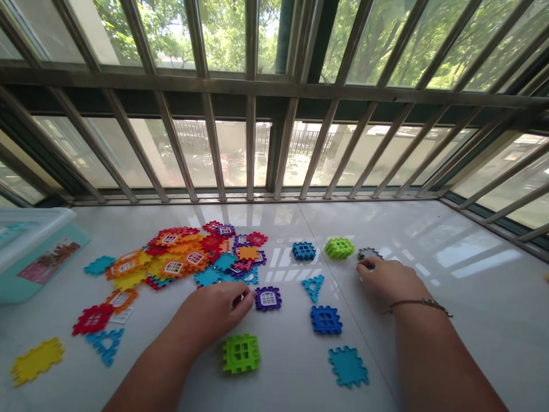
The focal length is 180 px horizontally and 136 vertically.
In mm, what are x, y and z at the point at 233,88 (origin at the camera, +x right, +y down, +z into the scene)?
(-88, -329, 377)

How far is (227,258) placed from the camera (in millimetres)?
422

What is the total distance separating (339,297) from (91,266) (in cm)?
56.7

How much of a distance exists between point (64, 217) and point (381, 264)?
27.22 inches

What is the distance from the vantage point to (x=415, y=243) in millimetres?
968

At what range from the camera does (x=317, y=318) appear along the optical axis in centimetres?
33.1

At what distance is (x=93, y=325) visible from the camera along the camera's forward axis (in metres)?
0.29

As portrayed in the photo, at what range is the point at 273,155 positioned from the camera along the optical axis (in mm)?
584

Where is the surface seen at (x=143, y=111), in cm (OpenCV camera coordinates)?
(-44.9, -42.6, 58.6)

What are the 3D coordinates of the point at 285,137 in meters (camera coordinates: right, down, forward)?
(0.029, -0.245, 0.486)

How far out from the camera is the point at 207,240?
47.2cm

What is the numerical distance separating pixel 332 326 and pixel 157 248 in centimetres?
43.2

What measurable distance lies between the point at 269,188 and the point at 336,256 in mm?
391

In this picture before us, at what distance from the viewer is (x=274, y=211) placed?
2.915ft

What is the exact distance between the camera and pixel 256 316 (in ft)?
1.09

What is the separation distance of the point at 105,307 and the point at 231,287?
0.27m

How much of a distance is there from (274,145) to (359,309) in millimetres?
587

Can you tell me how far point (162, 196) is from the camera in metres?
0.58
